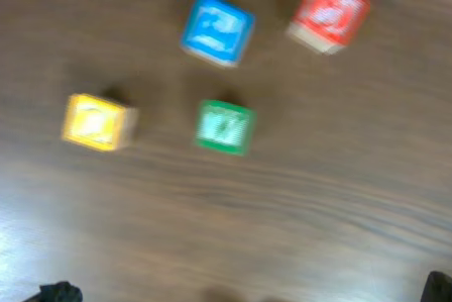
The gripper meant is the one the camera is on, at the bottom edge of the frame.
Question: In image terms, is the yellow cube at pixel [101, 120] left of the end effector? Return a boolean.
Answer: True

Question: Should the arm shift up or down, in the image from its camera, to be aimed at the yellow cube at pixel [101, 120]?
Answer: Up

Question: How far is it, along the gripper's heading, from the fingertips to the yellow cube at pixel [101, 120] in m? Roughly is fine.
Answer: 0.14 m

